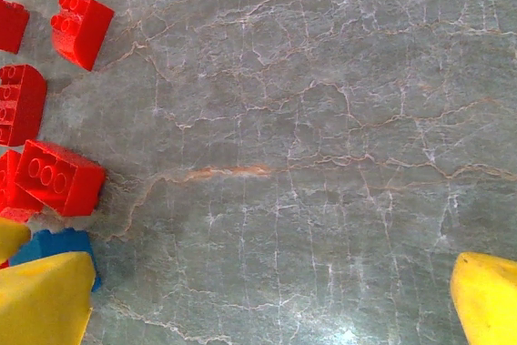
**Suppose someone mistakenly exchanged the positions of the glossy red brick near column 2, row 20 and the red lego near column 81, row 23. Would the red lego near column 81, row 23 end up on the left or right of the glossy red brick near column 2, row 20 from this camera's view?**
left

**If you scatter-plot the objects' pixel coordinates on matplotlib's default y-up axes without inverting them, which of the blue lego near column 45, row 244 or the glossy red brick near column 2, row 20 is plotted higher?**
the blue lego

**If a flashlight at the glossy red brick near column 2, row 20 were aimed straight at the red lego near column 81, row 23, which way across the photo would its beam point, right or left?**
right

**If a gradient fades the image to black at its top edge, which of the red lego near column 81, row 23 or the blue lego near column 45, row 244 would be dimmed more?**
the red lego

